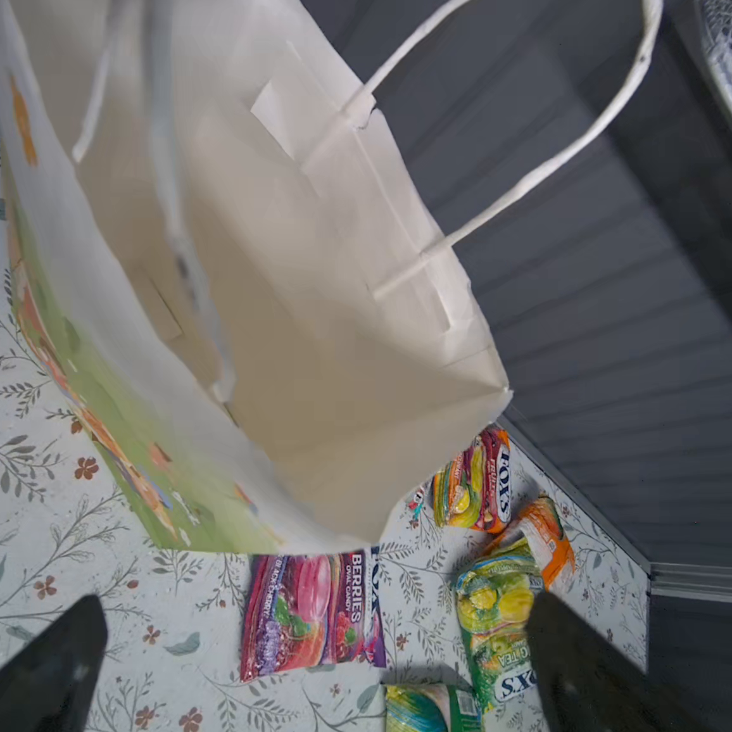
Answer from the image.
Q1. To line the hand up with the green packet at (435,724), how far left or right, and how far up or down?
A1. 115mm right and 364mm down, then it's aligned.

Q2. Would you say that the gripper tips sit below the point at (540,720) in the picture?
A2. No.

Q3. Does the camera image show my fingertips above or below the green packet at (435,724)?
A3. In the camera image, the fingertips are above the green packet at (435,724).

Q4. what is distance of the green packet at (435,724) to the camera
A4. Around 399mm.

